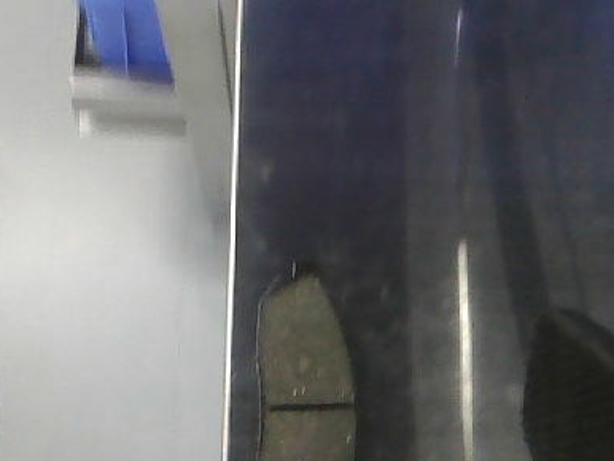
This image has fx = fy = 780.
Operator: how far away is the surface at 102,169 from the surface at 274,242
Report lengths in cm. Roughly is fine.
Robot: 87 cm
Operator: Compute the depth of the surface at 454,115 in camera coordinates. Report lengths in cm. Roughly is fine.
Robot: 33 cm
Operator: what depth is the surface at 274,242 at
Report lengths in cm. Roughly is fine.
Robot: 31 cm
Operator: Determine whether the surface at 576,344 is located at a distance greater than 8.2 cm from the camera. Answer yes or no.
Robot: yes
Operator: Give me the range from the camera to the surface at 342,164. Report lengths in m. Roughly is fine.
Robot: 0.32 m
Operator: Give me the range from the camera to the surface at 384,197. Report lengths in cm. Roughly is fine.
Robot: 32 cm
